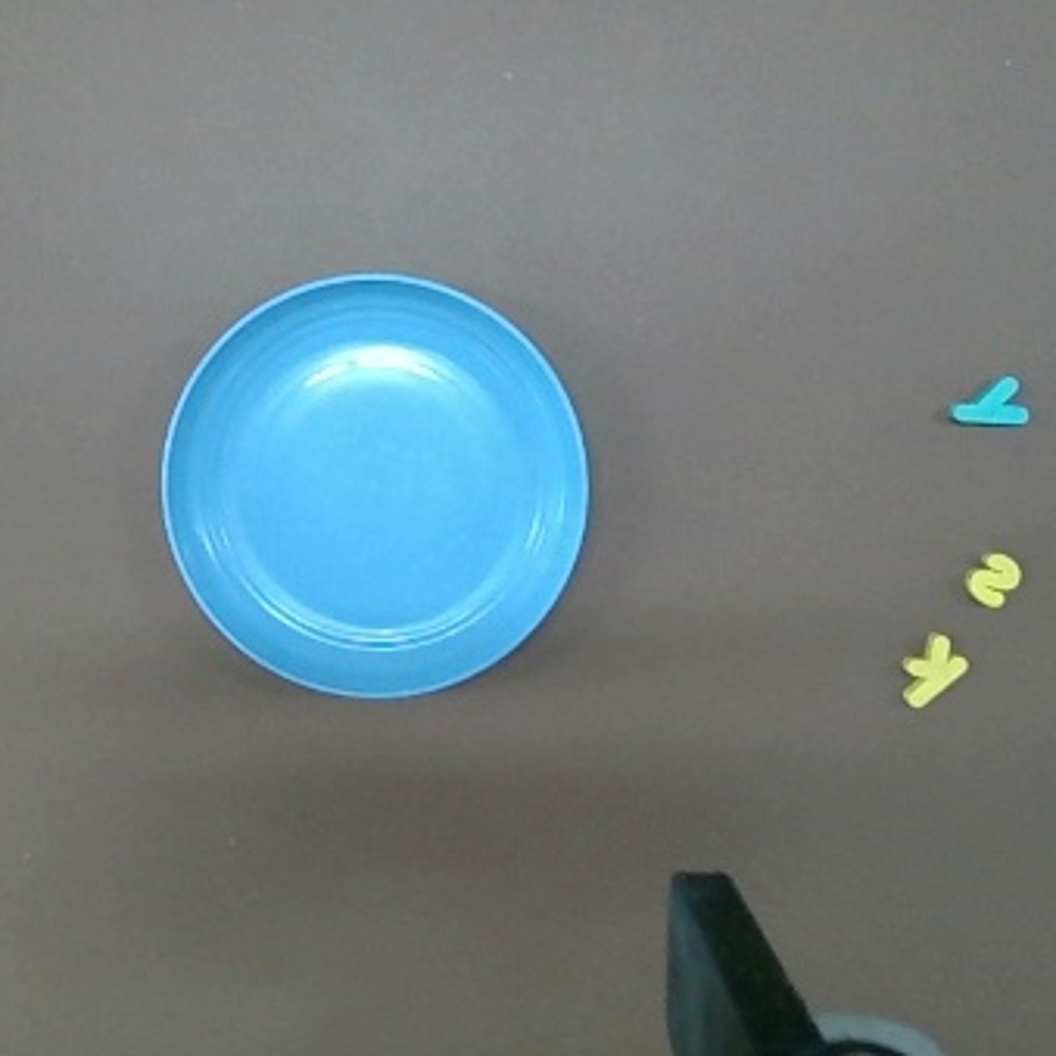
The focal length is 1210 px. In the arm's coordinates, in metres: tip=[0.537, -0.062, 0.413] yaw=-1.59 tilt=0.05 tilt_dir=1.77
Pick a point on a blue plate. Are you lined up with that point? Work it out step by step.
Blue plate: at (375, 484)
Going straight down, the gripper lands at: (417, 487)
Error right in the picture ≈ -0.020 m
Error up in the picture ≈ 0.002 m
Picture right, in the arm's axes = (cos(yaw), sin(yaw)) = (cos(-1.59), sin(-1.59)) = (-0.019, -1.000)
Picture up, in the arm's axes = (-sin(yaw), cos(yaw)) = (1.000, -0.019)
Move = error right × picture right + error up × picture up = -0.020 × (-0.019, -1.000) + 0.002 × (1.000, -0.019) = (0.002, 0.020) m
New position = tip + move = (0.537, -0.062) + (0.002, 0.020) = (0.539, -0.042) m
Length of the move = √(0.002² + 0.020²) = 0.02010 m
Lined up (within 0.02 m)? 0.02010 ≥ 0.02, so no
